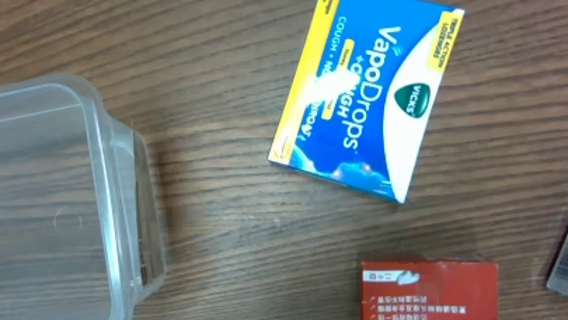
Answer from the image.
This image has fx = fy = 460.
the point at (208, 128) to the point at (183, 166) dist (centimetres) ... 3.1
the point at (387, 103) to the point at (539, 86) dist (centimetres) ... 9.7
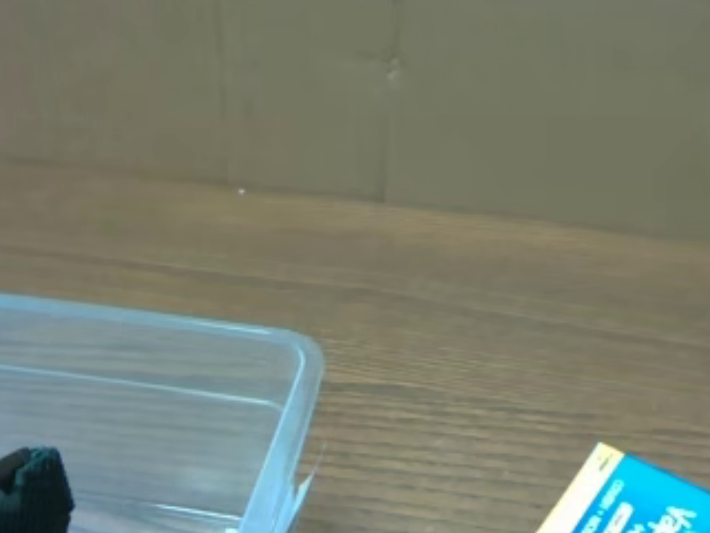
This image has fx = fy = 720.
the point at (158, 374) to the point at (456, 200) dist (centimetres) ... 38.4
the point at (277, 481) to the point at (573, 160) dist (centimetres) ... 45.2
